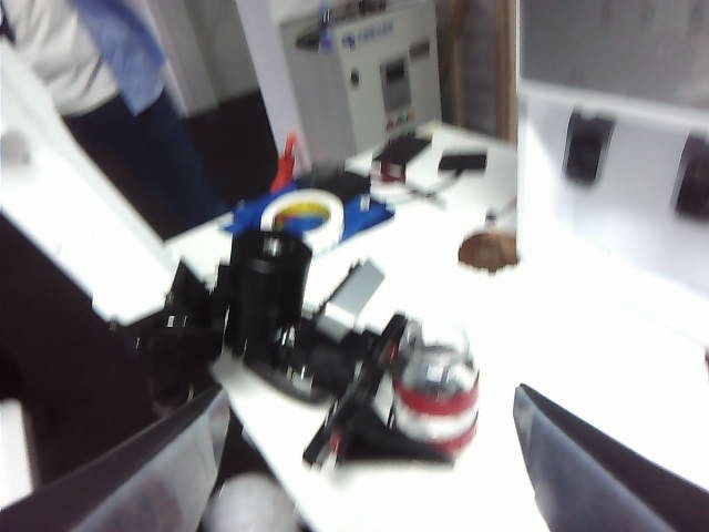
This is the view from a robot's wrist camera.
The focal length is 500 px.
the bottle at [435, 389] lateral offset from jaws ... 0.057 m to the right
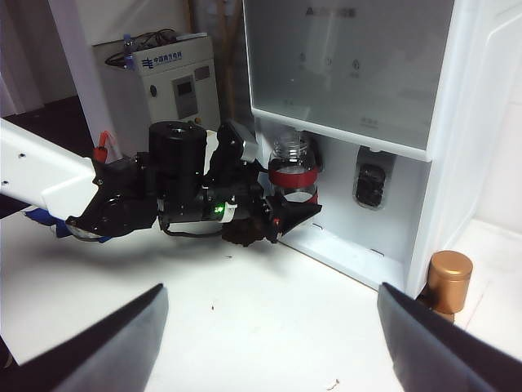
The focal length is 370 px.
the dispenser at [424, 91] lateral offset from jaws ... 0.144 m to the right
